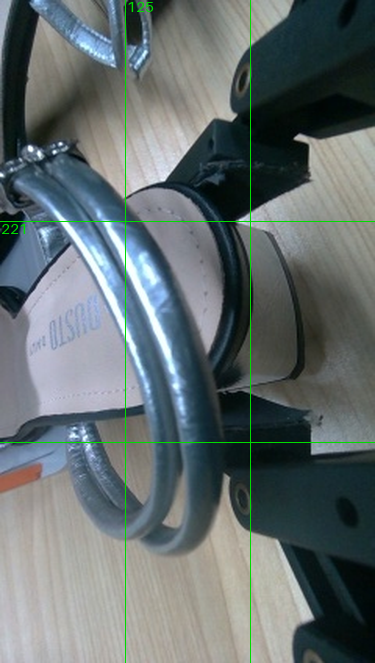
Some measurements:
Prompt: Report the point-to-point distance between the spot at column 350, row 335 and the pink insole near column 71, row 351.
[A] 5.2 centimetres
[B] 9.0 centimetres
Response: [B]

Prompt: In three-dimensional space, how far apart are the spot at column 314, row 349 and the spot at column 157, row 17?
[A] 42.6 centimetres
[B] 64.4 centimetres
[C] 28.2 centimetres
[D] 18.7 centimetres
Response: [D]

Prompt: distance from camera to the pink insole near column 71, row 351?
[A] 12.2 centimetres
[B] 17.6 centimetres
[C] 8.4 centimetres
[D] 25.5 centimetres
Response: [C]

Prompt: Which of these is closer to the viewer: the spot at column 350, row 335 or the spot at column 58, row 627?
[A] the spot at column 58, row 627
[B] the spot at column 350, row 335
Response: [B]

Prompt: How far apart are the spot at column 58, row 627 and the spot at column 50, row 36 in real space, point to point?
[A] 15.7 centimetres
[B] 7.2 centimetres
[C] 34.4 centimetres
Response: [C]

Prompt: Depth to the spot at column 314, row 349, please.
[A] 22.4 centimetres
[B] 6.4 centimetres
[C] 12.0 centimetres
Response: [C]

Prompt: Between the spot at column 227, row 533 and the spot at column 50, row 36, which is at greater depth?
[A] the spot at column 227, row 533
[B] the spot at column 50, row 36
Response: [B]

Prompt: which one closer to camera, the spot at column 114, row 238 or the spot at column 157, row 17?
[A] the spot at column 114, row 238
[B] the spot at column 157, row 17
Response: [A]

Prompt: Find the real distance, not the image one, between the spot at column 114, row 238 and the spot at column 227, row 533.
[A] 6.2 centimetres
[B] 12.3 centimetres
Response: [B]

